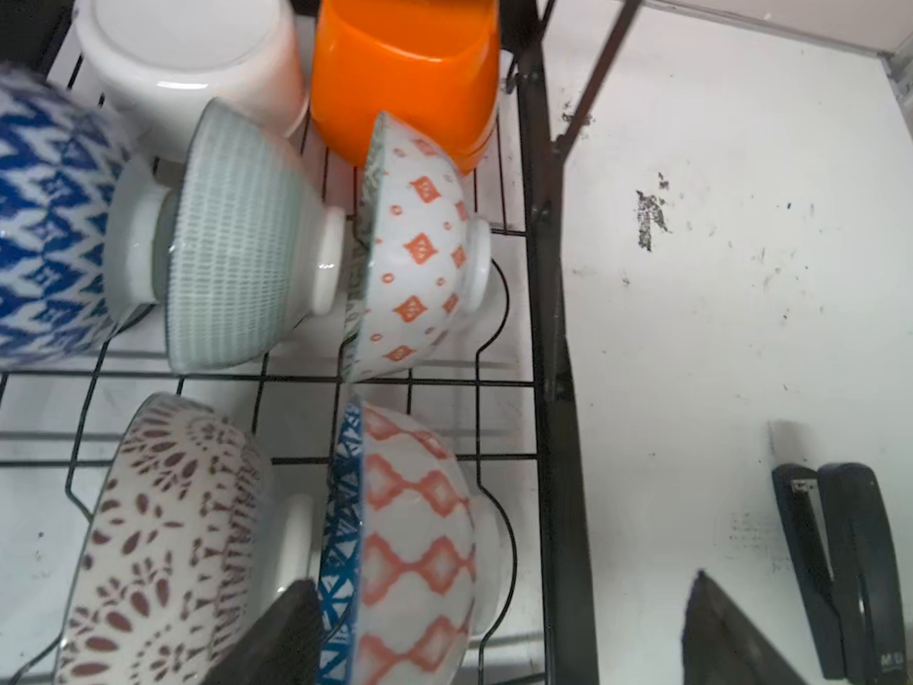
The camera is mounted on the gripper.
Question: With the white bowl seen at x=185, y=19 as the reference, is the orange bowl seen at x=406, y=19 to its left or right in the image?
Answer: Right

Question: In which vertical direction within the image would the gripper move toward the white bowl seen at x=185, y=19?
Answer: Up

